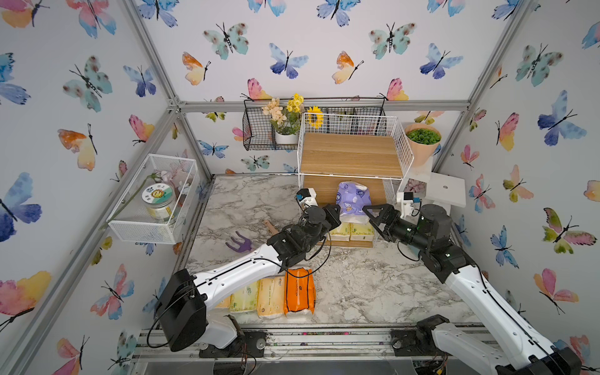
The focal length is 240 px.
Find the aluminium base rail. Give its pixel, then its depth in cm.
(317, 342), 76.2 cm
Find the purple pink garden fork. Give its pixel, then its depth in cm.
(243, 247), 97.1 cm
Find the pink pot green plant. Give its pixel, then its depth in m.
(424, 142), 0.851 m
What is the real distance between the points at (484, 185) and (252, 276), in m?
0.916
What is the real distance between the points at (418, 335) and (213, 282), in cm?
59.2
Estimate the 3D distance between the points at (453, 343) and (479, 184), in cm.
62.9
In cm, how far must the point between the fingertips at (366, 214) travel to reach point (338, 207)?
8.8
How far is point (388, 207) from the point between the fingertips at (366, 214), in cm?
10.0
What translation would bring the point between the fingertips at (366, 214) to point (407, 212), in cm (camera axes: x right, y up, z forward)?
10.5, 1.1, -5.2
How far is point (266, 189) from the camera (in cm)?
117.6
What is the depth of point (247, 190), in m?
1.171
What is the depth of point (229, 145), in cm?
113.3
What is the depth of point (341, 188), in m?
0.787
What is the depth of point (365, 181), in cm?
86.8
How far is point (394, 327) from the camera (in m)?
0.800
